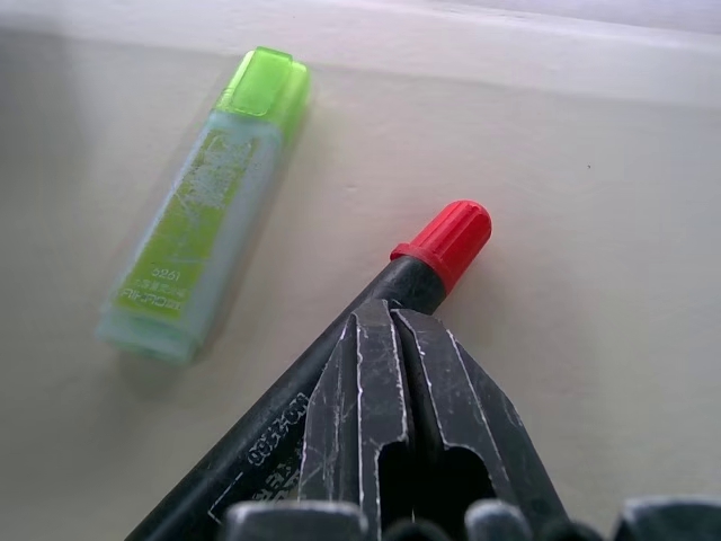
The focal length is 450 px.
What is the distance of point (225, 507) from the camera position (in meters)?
0.086

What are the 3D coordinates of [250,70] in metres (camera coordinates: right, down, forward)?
(-0.034, -0.066, 0.146)

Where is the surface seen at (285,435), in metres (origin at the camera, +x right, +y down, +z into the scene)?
(-0.014, 0.034, 0.092)

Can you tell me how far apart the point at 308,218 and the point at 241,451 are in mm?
72

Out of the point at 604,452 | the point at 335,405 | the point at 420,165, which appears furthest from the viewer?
the point at 420,165

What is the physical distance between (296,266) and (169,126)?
0.231 ft

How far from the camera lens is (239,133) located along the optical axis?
0.135 m

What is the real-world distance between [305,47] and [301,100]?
0.035 m

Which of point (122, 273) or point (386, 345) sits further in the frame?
point (122, 273)

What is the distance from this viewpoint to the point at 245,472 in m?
0.089

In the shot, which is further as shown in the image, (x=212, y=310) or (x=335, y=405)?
(x=212, y=310)

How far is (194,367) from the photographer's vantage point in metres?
0.114

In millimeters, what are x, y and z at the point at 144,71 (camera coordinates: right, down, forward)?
(-76, -72, 160)

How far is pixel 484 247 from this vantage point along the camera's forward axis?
0.139m

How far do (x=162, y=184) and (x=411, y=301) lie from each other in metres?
0.088

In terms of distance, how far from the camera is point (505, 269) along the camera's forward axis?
0.136 metres

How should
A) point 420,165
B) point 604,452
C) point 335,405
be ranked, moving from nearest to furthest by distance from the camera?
point 335,405, point 604,452, point 420,165

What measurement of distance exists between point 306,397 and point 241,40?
0.143m

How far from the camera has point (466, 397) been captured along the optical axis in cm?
6.5

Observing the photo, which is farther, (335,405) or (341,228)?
(341,228)

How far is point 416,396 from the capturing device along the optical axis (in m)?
0.066

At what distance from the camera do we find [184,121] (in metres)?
0.153

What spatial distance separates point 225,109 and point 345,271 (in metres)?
0.063
